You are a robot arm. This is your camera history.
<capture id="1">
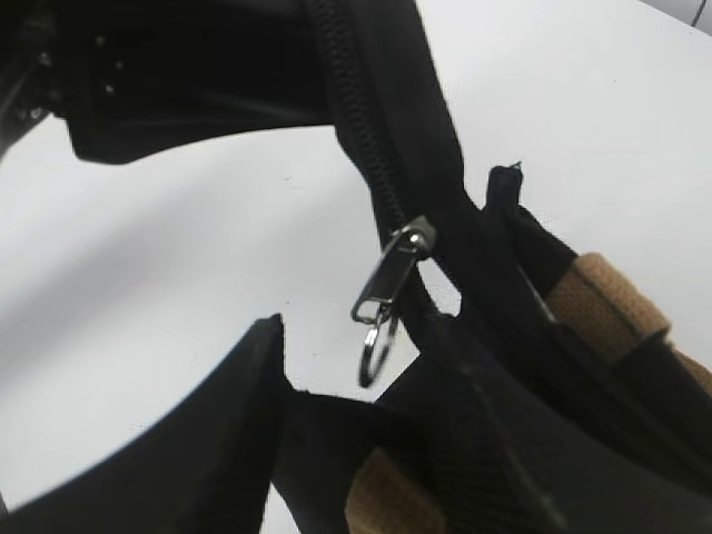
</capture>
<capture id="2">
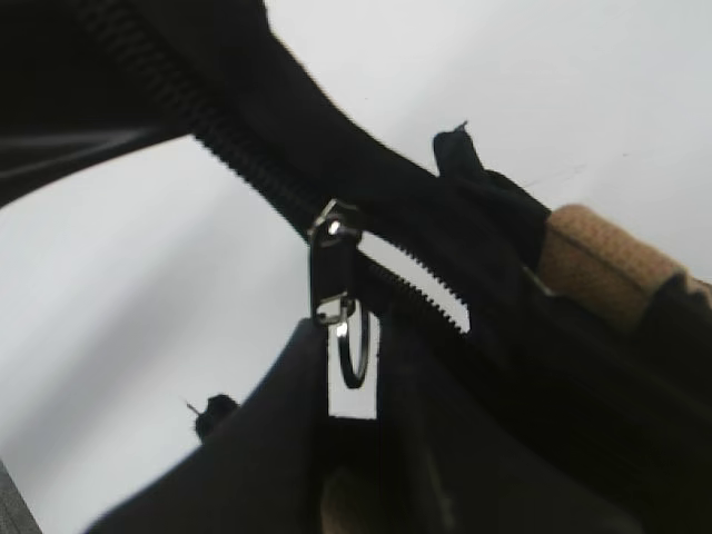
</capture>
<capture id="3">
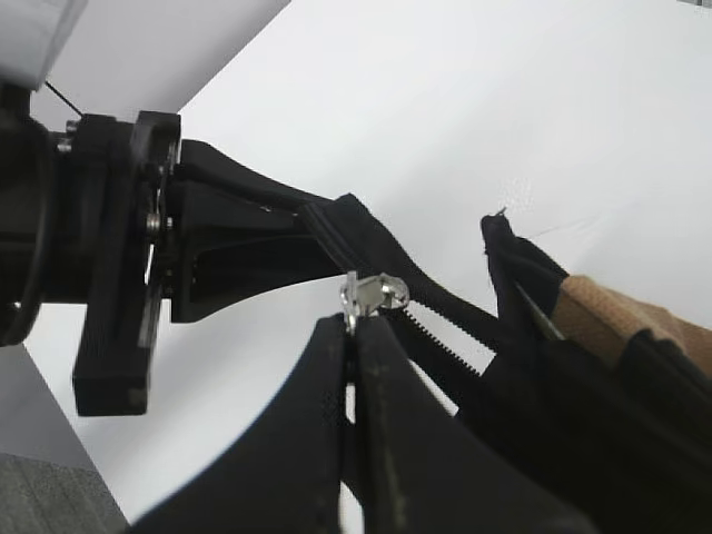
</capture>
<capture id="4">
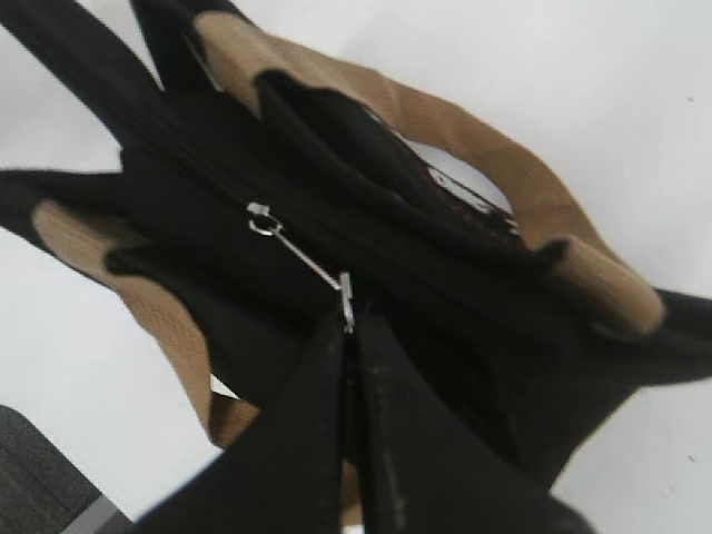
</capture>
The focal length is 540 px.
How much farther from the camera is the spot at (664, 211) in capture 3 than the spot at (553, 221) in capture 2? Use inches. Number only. 9.1
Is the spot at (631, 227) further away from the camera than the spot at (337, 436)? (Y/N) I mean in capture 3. Y
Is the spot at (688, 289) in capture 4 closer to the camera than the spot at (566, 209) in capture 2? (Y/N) N
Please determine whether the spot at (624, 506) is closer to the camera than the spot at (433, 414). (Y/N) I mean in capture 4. N
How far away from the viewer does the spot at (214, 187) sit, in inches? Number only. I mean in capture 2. 16.1
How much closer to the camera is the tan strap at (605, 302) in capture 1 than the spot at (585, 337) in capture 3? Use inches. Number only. 1.3
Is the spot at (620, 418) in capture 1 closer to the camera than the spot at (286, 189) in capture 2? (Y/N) N
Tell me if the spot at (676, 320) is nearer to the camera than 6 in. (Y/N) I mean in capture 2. Y
